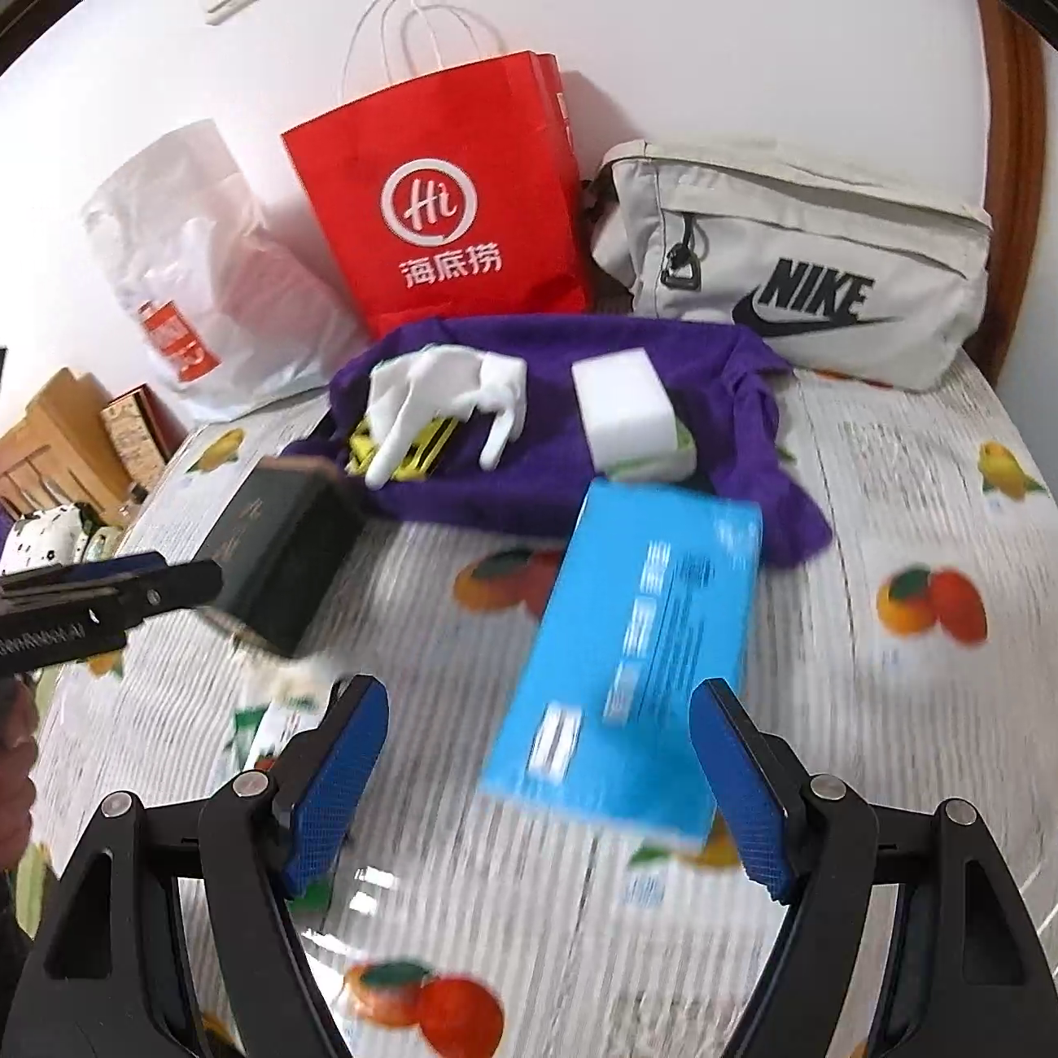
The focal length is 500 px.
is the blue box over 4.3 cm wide Yes
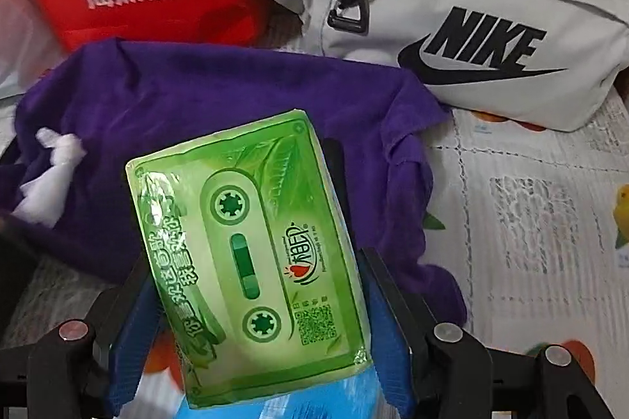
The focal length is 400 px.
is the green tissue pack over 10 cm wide No
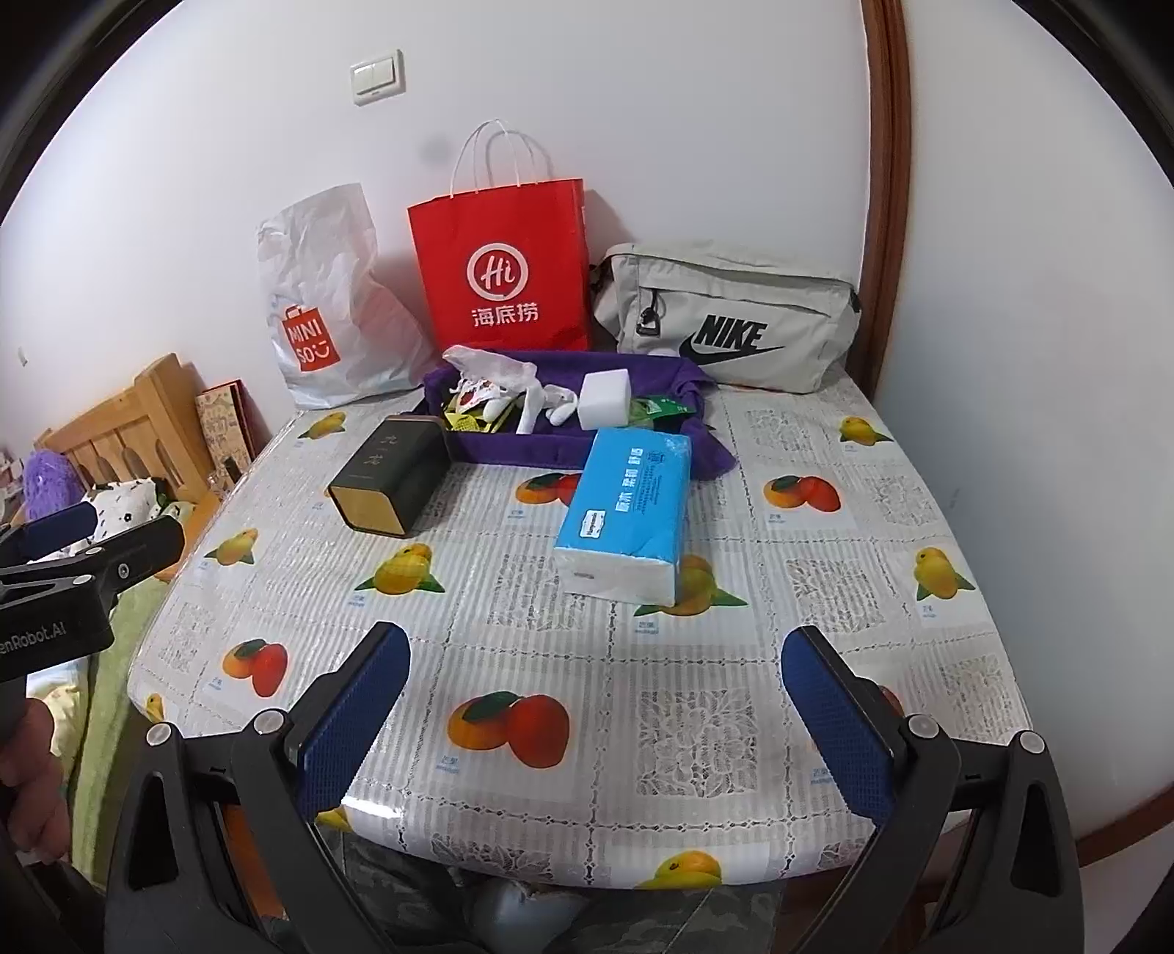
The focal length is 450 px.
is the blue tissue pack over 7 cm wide Yes
